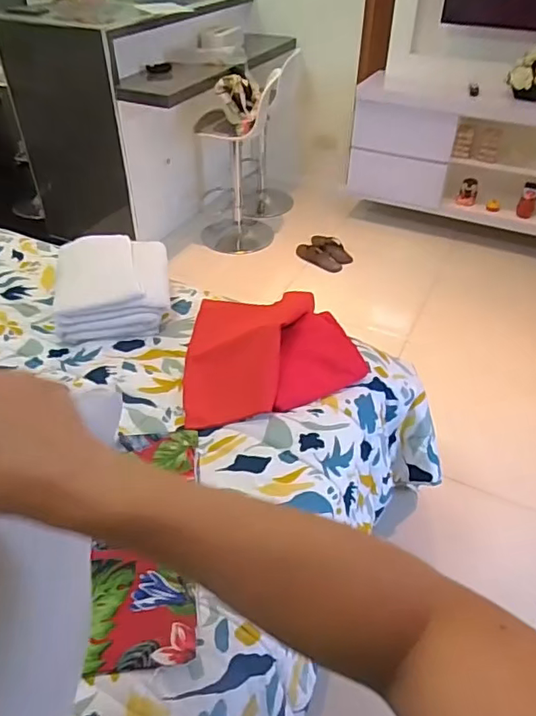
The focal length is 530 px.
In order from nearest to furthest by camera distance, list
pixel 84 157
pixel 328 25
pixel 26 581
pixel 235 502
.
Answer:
pixel 235 502 < pixel 26 581 < pixel 84 157 < pixel 328 25

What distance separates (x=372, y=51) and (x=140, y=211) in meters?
1.328

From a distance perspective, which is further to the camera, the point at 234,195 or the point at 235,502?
the point at 234,195

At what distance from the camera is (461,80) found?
2.344 metres

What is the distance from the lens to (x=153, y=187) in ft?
7.852

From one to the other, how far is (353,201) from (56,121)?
1.456m

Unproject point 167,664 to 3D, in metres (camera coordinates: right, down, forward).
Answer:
(-0.128, 0.390, 0.678)

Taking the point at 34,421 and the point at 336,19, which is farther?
the point at 336,19

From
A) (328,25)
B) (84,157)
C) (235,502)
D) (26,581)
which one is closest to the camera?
(235,502)

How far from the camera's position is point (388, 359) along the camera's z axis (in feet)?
4.005

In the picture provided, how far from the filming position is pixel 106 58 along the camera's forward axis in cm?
191.6

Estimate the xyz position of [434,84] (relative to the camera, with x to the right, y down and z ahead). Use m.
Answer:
(0.756, -1.239, 2.414)

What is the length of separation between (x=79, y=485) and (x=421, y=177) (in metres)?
2.655

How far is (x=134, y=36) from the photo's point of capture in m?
2.030

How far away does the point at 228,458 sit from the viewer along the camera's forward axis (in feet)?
3.081

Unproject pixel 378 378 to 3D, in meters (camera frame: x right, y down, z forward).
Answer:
(0.235, 0.044, 1.127)

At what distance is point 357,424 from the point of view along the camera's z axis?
1029 mm

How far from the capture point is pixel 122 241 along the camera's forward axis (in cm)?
133.2

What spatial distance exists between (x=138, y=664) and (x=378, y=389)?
676 mm

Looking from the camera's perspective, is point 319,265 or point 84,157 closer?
point 84,157

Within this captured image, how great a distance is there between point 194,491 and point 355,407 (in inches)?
31.32

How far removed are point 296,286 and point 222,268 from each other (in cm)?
38.4

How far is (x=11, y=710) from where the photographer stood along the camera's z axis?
0.406m
